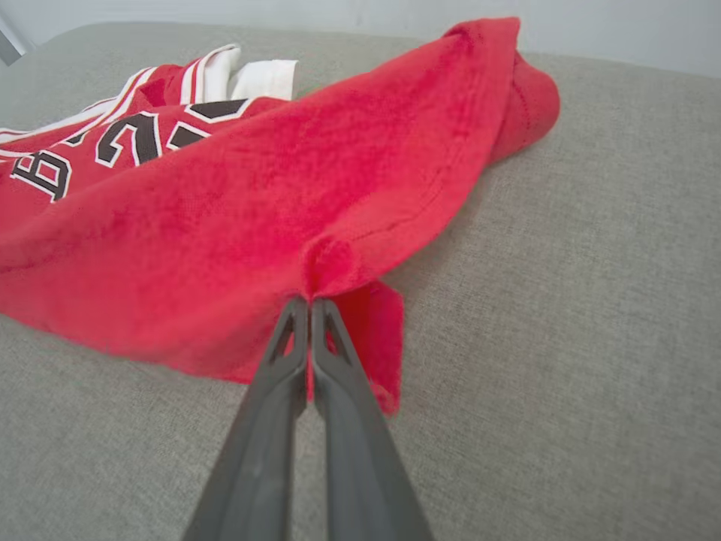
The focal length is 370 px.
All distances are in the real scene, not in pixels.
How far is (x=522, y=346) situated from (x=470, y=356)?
19 mm

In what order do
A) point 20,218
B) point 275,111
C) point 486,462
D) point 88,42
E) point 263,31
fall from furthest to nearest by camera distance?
point 88,42 > point 263,31 > point 20,218 > point 275,111 > point 486,462

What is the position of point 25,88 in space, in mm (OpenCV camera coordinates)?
(-338, -185, 326)

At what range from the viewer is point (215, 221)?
0.15 m

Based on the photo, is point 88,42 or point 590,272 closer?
point 590,272

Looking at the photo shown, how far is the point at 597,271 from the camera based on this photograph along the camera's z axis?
0.15 metres

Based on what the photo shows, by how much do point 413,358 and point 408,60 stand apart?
0.390 ft

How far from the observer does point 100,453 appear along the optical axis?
13.8 centimetres

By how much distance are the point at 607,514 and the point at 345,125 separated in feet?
0.52

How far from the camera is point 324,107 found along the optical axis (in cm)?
14.9

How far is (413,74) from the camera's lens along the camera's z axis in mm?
150

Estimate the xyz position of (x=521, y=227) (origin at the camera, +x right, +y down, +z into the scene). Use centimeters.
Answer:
(7.0, -1.9, 16.9)

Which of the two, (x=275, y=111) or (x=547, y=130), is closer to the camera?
(x=275, y=111)

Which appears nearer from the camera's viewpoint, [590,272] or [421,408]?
[421,408]

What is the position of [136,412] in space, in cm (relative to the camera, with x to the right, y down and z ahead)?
(-9.3, 6.0, 14.4)

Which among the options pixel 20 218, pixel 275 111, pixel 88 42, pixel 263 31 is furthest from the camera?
pixel 88 42

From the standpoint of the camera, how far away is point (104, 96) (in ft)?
0.90

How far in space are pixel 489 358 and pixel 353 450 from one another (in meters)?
0.09

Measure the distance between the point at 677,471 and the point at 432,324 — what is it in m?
0.09

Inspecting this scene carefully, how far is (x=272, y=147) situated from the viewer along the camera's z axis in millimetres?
150

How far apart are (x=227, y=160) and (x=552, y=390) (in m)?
0.15

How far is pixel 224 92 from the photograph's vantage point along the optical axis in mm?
217

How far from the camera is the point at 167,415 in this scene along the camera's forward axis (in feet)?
0.46
